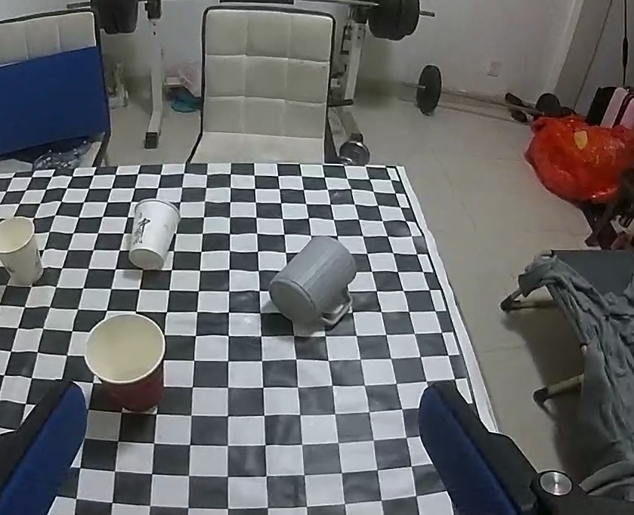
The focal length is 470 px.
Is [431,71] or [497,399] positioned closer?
[497,399]

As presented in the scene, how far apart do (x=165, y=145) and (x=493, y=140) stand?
1862 mm

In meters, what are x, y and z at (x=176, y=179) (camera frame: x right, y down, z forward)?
(-0.255, -0.144, 0.816)

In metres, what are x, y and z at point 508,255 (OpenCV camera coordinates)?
(0.836, -0.008, 1.902)

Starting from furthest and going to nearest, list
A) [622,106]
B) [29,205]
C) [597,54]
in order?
[597,54] → [622,106] → [29,205]

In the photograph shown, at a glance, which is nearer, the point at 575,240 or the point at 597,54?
the point at 575,240

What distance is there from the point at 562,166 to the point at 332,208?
1927 millimetres

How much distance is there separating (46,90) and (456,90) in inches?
95.24

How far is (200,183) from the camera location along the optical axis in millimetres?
814

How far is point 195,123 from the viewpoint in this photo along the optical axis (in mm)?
2250

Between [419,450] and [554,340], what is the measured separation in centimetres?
133.9

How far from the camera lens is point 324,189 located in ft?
2.79

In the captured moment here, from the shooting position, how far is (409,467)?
51.9 cm

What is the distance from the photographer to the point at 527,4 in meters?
2.36

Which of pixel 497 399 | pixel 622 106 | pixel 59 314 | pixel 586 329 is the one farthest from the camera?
pixel 622 106

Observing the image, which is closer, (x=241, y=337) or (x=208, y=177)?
(x=241, y=337)

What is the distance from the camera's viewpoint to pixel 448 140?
248.3 centimetres

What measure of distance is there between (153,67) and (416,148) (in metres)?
1.44

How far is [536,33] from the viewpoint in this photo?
2526 mm

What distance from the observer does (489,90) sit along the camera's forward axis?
282.4cm

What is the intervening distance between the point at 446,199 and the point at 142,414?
6.027 ft

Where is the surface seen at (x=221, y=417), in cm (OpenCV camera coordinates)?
(-11.2, 19.4, 52.9)

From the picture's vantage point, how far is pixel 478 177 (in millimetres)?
2273
